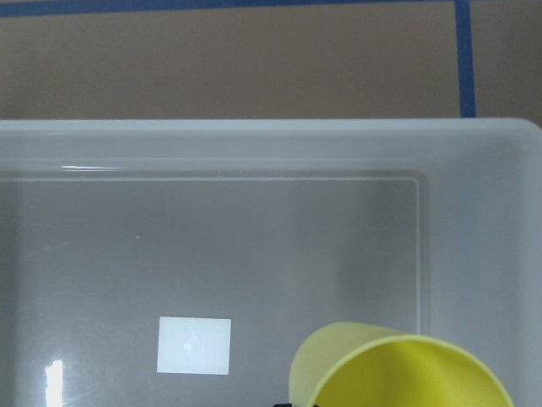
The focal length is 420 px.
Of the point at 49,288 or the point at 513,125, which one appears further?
the point at 49,288

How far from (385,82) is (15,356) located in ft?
0.966

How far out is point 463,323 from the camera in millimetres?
248

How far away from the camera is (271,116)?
26.9 cm

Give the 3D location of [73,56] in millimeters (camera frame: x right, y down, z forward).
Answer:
(-127, -94, 267)

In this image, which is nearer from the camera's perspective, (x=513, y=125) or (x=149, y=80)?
(x=513, y=125)

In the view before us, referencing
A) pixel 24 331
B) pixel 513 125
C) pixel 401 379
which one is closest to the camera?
pixel 513 125

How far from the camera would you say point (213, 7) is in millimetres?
270

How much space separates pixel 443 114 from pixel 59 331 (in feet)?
0.925

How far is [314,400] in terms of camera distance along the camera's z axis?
0.159 metres

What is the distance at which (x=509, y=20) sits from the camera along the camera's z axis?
0.899 ft

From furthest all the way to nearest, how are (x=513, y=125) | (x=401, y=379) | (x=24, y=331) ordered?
(x=24, y=331) → (x=401, y=379) → (x=513, y=125)

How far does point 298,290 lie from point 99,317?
0.127 metres

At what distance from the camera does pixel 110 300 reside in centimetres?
26.3

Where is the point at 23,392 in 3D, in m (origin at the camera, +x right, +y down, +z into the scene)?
(-0.157, 0.120, 0.261)

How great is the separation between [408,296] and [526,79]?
0.161 metres

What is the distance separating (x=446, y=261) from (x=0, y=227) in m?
0.283

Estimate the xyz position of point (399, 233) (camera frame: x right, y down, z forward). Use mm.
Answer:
(82, 19, 268)

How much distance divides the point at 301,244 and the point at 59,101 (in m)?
0.180

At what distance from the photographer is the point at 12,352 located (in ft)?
0.857

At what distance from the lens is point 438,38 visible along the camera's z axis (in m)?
0.273

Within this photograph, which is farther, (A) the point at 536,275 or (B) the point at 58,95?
(B) the point at 58,95

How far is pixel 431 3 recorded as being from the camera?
27.3cm
